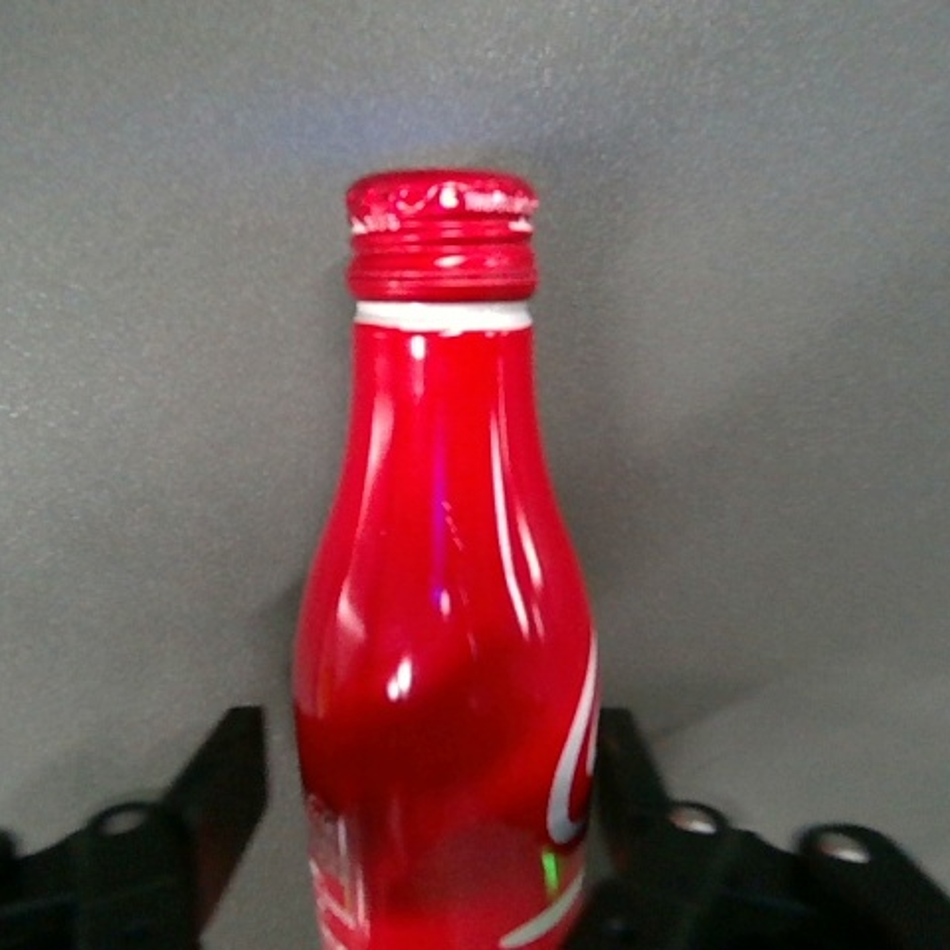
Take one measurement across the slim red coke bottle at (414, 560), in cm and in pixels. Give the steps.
True size ≈ 4.2 cm
Opposite edges: (315, 560), (574, 560)
Size in pixels = 574 − 315 = 259 px
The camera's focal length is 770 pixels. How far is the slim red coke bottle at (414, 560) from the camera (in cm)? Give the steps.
Distance from the camera = focal length × true size ÷ size in pixels = 770 × 4.2 ÷ 259 = 12.5 cm
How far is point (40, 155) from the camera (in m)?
0.130
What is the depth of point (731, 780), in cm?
16.7
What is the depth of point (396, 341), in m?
0.112
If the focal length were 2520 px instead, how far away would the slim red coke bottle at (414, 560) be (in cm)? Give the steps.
Distance from the camera = focal length × true size ÷ size in pixels = 2520 × 4.2 ÷ 259 = 40.9 cm
